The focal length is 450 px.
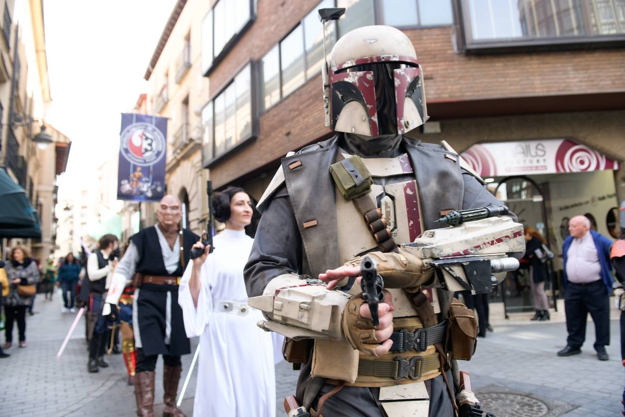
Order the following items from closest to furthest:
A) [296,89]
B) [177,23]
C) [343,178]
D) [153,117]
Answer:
[343,178], [296,89], [153,117], [177,23]

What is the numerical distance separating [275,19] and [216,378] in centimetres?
1131

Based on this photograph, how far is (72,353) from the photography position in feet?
26.8

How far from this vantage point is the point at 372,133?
180cm

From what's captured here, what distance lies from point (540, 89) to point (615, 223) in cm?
413

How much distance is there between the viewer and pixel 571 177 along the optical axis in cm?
1069

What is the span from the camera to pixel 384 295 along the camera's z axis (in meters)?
1.35

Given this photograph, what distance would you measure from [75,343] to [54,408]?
486 cm

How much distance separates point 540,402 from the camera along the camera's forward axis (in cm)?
447

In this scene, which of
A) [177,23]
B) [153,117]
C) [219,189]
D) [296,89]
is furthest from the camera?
[177,23]

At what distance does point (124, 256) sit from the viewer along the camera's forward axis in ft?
14.8

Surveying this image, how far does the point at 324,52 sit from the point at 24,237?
219 inches

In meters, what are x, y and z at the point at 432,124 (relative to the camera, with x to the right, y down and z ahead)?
(2.50, -1.75, 9.31)

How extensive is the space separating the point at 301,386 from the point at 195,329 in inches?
83.2

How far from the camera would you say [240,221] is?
4027mm

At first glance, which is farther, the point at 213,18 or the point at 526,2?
the point at 213,18

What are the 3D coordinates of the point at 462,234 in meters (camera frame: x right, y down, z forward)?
(0.48, 0.08, 1.43)

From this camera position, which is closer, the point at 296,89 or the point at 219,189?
the point at 296,89

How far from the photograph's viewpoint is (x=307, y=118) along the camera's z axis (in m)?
10.6

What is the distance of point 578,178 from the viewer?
34.9 ft

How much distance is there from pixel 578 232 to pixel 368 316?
640 cm

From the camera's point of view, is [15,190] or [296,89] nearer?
[15,190]

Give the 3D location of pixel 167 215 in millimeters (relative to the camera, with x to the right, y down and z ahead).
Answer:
(-1499, 74, 4621)
